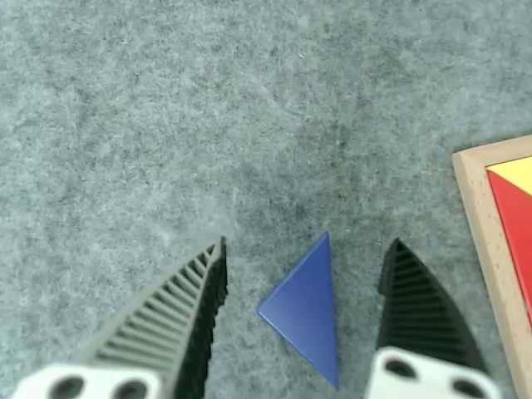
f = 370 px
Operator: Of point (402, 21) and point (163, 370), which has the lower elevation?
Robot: point (402, 21)
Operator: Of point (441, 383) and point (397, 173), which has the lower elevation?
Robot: point (397, 173)
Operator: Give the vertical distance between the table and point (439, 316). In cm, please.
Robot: about 8.6 centimetres
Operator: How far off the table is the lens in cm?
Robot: about 17.8 centimetres
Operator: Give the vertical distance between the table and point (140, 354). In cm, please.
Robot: about 9.4 centimetres
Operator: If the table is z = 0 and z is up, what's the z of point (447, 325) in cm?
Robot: about 8.9 centimetres
